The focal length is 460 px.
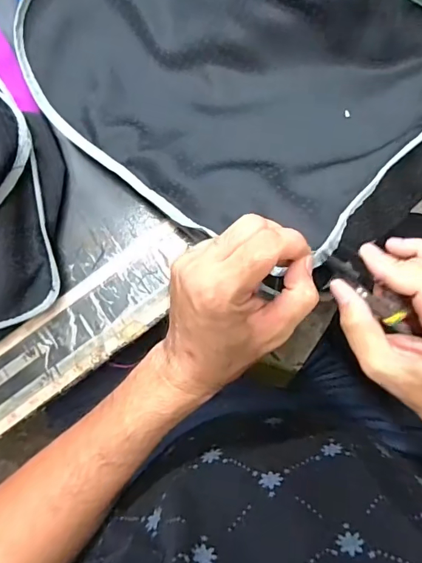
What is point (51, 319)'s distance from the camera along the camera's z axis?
1.565 ft

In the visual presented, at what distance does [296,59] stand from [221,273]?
0.266m

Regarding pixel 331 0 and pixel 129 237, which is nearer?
pixel 331 0

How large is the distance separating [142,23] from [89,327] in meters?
0.310

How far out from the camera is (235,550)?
0.942 ft

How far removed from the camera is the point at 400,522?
0.282 m

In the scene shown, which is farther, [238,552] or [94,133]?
[94,133]

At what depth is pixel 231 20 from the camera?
423mm

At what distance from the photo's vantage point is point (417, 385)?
309 mm

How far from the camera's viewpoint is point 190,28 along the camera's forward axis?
434mm

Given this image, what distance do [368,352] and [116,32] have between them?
384mm

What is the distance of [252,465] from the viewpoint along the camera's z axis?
34.3 cm

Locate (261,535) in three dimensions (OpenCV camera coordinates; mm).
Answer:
(31, 154, 293)

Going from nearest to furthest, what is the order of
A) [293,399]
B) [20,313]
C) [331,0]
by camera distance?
1. [331,0]
2. [20,313]
3. [293,399]

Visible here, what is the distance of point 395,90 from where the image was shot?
411mm

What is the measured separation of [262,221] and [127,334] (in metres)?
0.228

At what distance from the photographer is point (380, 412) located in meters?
0.506

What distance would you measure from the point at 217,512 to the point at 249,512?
0.068ft

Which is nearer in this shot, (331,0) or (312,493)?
(312,493)

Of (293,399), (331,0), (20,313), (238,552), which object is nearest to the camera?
(238,552)

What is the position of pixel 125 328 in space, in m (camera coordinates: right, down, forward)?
(-0.085, 0.046, 0.471)

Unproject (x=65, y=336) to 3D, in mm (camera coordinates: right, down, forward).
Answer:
(-146, 53, 474)

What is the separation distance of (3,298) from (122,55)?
263 millimetres
